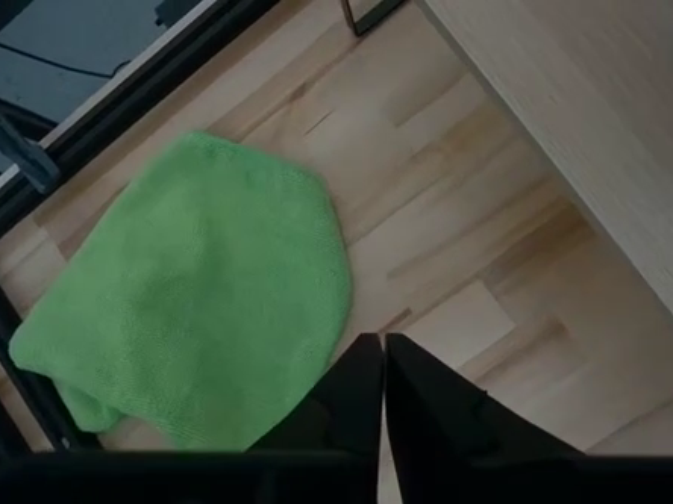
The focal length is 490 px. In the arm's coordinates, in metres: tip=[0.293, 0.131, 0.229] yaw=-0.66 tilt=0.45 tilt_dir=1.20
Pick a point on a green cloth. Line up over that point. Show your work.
Green cloth: pixel (181, 327)
Where the gripper would land: (403, 331)
Offset right in the picture: about -0.148 m
Offset up in the picture: about 0.003 m
Picture right, in the arm's axes = (cos(yaw), sin(yaw)) = (cos(-0.66), sin(-0.66)) = (0.790, -0.613)
Picture up, in the arm's axes = (-sin(yaw), cos(yaw)) = (0.613, 0.790)
Move = offset right * picture right + offset up * picture up = -0.148 * (0.790, -0.613) + 0.003 * (0.613, 0.790) = (-0.115, 0.093) m
Target = tip + move = (0.293, 0.131) + (-0.115, 0.093) = (0.178, 0.224) m
Length of the move = sqrt((-0.115)^2 + 0.093^2) = 0.148 m
Lined up before moving (within 0.02 m)? 0.148 >= 0.02, so no
